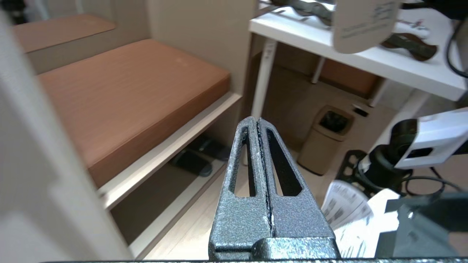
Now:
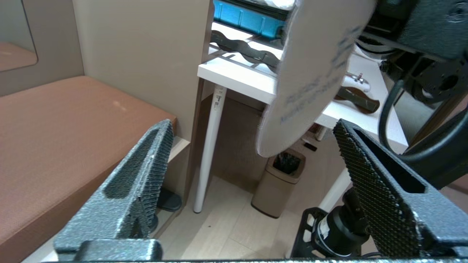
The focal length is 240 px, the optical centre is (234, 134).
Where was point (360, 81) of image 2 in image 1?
[418, 28]
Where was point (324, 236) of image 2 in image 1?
[364, 170]
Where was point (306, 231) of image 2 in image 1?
[347, 168]
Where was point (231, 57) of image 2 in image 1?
[282, 13]
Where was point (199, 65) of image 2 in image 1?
[251, 20]
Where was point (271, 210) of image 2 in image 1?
[317, 167]
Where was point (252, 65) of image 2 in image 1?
[302, 18]
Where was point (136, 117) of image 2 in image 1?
[195, 71]
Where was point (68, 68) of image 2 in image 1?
[138, 32]
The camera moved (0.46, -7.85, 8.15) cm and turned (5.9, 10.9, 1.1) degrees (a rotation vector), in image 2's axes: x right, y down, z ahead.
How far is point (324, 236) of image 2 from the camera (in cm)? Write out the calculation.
In image 1: (364, 170)
Lens distortion: small
Without the rotation = (364, 170) rotated by (-5.9, -10.9, -1.1) degrees = (313, 190)
Shift in y = 190 - 236 = -46 px
Pixels from centre = 190 - 134 = 56 px
Depth = (focal length · move down - pixels from centre · move ahead) / shift = (240 · (-7.85) - 56 · 8.15) / (-46) = (-1884 - 456.4) / (-46) = -2340.4 / (-46) = 50.9 cm
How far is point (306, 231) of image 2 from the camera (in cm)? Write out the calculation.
In image 1: (347, 168)
Lens distortion: small
Without the rotation = (347, 168) rotated by (-5.9, -10.9, -1.1) degrees = (298, 189)
Shift in y = 189 - 231 = -42 px
Pixels from centre = 189 - 134 = 55 px
Depth = (focal length · move down - pixels from centre · move ahead) / shift = (240 · (-7.85) - 55 · 8.15) / (-42) = (-1884 - 448.25) / (-42) = -2332.25 / (-42) = 55.5 cm
